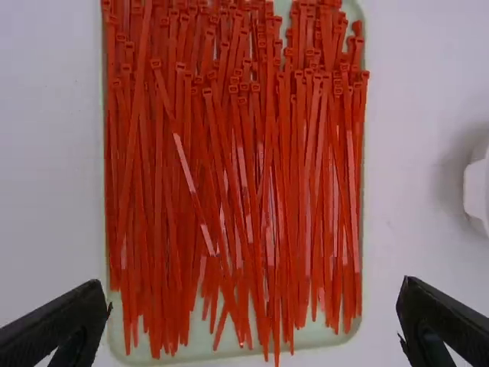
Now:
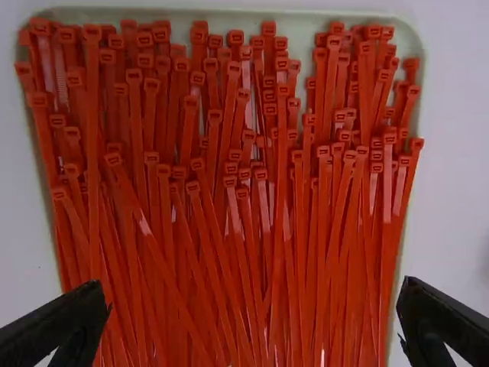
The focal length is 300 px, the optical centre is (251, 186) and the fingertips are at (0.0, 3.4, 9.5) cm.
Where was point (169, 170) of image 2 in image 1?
[192, 75]
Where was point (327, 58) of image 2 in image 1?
[299, 15]
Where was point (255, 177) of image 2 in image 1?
[251, 89]
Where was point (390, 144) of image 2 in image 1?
[346, 71]
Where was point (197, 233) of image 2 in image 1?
[208, 126]
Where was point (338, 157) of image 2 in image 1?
[310, 78]
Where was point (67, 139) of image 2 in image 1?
[125, 50]
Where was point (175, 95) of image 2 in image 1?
[199, 29]
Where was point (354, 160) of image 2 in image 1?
[321, 82]
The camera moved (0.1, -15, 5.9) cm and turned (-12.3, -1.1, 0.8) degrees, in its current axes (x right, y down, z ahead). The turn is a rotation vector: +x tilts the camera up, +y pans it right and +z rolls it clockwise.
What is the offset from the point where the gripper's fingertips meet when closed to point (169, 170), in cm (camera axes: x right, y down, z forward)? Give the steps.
Same point in image 1: (192, 75)
Lens distortion: small
Without the rotation = (192, 75) rotated by (12.3, 1.1, -0.8) degrees = (189, -4)
Shift in y = -4 - 170 = -174 px
Pixels from centre = -4 - 186 = -190 px
Depth = (focal length * move down - pixels from centre * move ahead) / shift = (300 * (-15) - (-190) * 5.9) / (-174) = (-4500 - (-1121)) / (-174) = -3379 / (-174) = 19.4 cm
Right of the camera = (x - centre x) * depth / focal length = (169 - 251) * 19.4 / 300 = -5.3 cm
Down from the camera = (y - centre y) * depth / focal length = (170 - 186) * 19.4 / 300 = -1.0 cm
Offset = (right, down, depth) - fingertips = (-5.3, -1.0, 19.4) - (0.0, 3.4, 9.5) = (-5.3, -4.4, 9.9) cm
Would closing now pinch that exact spot? no
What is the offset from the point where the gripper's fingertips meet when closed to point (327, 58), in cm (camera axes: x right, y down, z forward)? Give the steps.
Same point in image 1: (299, 15)
Lens distortion: small
Without the rotation = (299, 15) rotated by (12.3, 1.1, -0.8) degrees = (310, -86)
Shift in y = -86 - 58 = -144 px
Pixels from centre = -86 - 186 = -272 px
Depth = (focal length * move down - pixels from centre * move ahead) / shift = (300 * (-15) - (-272) * 5.9) / (-144) = (-4500 - (-1604.8)) / (-144) = -2895.2 / (-144) = 20.1 cm
Right of the camera: about 5.2 cm
Down from the camera: about -8.7 cm
Offset = (right, down, depth) - fingertips = (5.2, -8.7, 20.1) - (0.0, 3.4, 9.5) = (5.2, -12.1, 10.6) cm
Would closing now pinch that exact spot? no
